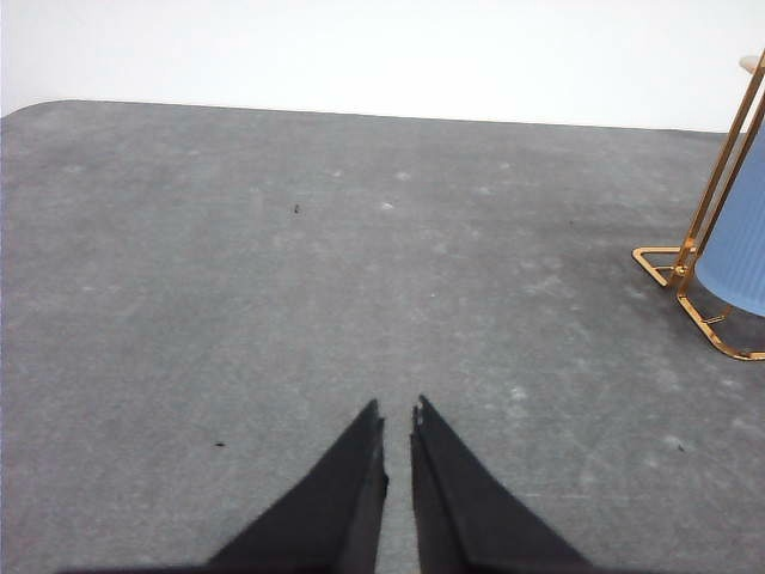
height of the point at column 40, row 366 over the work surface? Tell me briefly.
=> It's 0.0 cm up.
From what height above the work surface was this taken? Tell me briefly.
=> It's 20.3 cm up.
